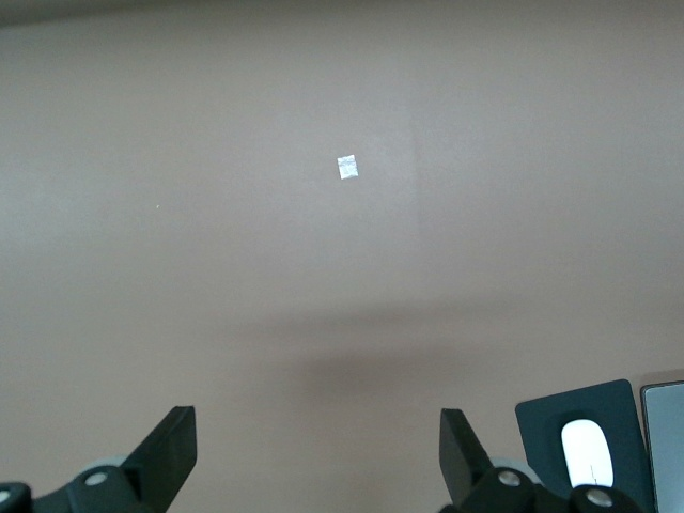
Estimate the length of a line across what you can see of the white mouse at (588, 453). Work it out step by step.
Physical span ≈ 5.8 cm
Endpoints: (565, 459), (608, 449)
Apparent span = √((608 − 565)² + (459 − 449)²) = 44 px
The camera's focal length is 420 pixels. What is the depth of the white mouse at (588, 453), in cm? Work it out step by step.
Distance = focal length × physical span ÷ apparent span = 420 × 5.8 ÷ 44 = 55.4 cm
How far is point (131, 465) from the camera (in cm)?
11.5
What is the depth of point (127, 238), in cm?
59.9
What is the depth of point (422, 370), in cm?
59.0
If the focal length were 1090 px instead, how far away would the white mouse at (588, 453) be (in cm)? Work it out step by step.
Distance = focal length × physical span ÷ apparent span = 1090 × 5.8 ÷ 44 = 143.7 cm
